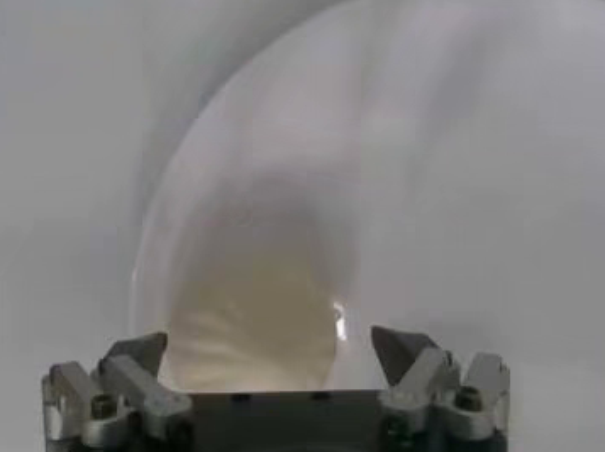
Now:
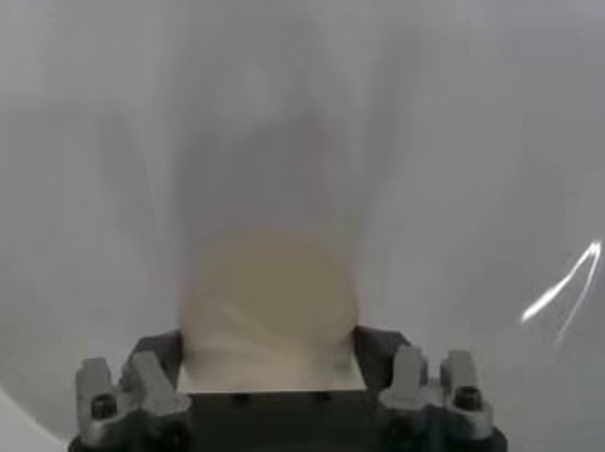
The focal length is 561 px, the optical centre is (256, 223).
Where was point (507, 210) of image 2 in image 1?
out of view
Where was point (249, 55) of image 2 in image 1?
[428, 257]
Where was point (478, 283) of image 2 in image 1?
out of view
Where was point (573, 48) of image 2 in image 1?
out of view
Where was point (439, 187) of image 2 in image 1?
[588, 395]
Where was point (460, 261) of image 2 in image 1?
out of view
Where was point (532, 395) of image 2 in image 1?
out of view
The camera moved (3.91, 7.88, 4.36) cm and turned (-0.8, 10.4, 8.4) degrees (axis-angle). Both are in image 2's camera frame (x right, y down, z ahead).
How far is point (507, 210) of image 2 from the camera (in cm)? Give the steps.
In image 1: out of view, so can't triangulate
Estimated depth ≈ 27.1 cm
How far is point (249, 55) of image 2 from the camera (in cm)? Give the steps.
In image 1: (428, 257)
Lens distortion: small
Corrected for the turn = (428, 257) rotated by (0.8, -10.4, -8.4) degrees = (324, 231)
Disparity in y = 231 - 55 = 176 px
Pixels from centre = 231 - 223 = 8 px
Depth = (focal length * move down - pixels from centre * move ahead) / disparity = (561 * 7.88 - 8 * 4.36) / 176 = (4420.68 - 34.88) / 176 = 4385.8 / 176 = 24.9 cm
